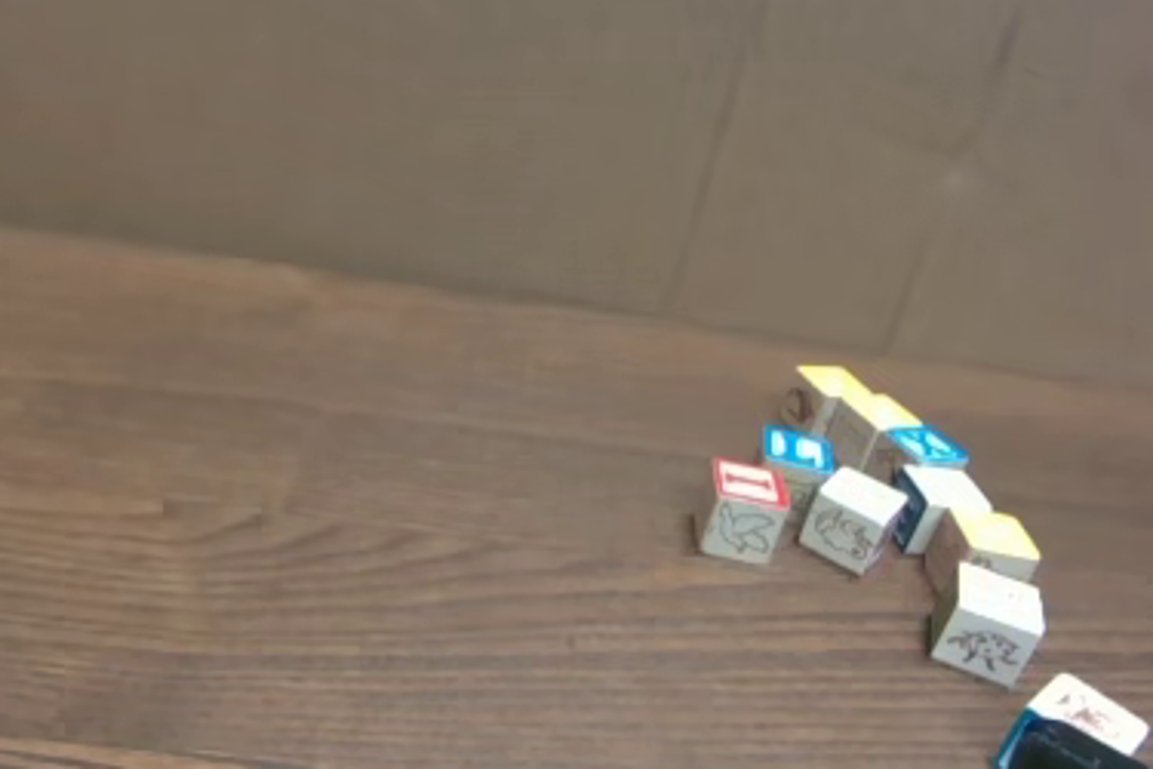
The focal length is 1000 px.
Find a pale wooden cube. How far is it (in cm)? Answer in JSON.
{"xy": [988, 622], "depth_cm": 36.7}
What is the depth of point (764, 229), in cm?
60.8
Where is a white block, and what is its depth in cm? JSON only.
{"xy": [982, 536], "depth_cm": 40.8}
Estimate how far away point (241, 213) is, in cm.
60.8
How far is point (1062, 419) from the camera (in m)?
0.595
